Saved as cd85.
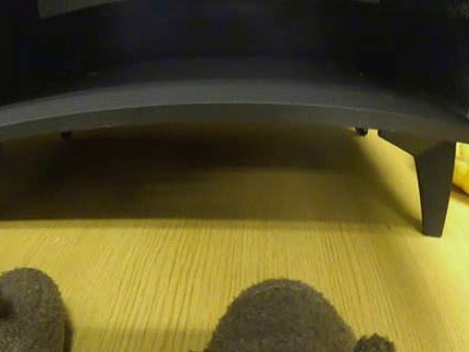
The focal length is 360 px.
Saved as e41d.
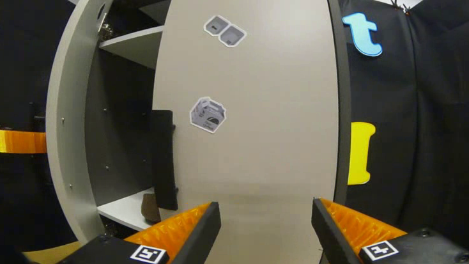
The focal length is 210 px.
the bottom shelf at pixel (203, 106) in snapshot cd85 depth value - 8.7 inches.
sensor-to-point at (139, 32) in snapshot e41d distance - 14.2 inches.
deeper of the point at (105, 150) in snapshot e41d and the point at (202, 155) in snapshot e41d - The point at (105, 150) in snapshot e41d.
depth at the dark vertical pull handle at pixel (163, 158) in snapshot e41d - 9.5 inches.
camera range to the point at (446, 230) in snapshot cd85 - 11.7 inches.
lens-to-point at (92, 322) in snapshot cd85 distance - 8.0 inches.
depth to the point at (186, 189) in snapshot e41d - 10.6 inches.
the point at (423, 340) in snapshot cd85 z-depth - 7.2 inches.
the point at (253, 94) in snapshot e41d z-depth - 9.7 inches.
